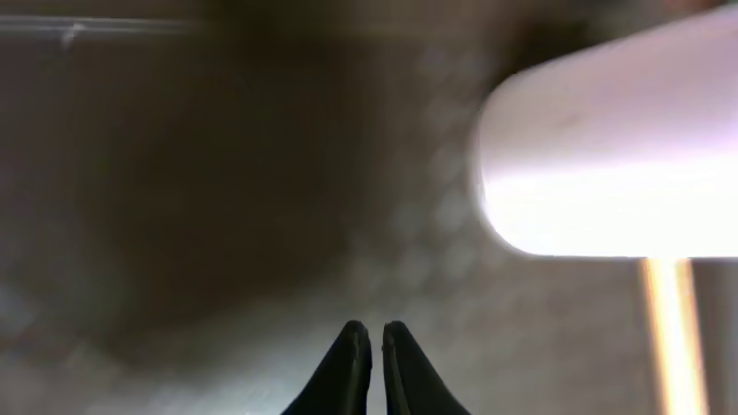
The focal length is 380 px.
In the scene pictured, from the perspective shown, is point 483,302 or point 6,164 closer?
point 6,164

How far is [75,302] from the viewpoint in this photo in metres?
0.10

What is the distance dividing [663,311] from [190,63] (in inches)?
8.37

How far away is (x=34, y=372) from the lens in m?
0.10

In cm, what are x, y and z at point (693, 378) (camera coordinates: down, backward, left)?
(8.0, -17.3, -15.0)

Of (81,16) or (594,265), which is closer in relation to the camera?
(81,16)

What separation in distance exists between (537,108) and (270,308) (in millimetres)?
104

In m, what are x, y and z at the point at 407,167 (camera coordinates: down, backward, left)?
(-0.014, -0.130, -0.012)

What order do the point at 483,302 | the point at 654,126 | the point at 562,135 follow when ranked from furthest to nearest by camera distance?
the point at 483,302 → the point at 562,135 → the point at 654,126

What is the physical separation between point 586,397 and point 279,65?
178 mm

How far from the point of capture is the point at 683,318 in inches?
6.71

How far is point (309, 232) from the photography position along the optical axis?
12.0cm

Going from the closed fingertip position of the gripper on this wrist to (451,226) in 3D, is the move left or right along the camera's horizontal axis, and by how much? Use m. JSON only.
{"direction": "right", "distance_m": 0.030}

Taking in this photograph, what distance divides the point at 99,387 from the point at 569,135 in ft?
0.48

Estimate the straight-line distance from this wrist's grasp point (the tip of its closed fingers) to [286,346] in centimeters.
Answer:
3.6

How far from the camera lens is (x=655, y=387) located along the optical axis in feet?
0.56

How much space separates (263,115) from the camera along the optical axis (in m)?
0.12

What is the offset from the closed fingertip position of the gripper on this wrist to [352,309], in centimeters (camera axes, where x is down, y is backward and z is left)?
(0.0, -2.9, 0.6)

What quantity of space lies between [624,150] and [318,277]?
9.2 cm

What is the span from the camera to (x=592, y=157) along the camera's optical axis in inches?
3.92

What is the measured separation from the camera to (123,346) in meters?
0.10

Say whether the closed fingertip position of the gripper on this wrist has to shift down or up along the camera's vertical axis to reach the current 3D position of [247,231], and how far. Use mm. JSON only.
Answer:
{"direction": "up", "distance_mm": 27}

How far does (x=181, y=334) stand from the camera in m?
0.11

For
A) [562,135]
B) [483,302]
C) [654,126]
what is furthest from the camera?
[483,302]

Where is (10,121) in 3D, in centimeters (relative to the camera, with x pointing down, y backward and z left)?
(-2.2, -9.5, 9.2)

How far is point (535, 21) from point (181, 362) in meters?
0.17

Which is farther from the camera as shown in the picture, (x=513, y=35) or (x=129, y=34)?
(x=513, y=35)
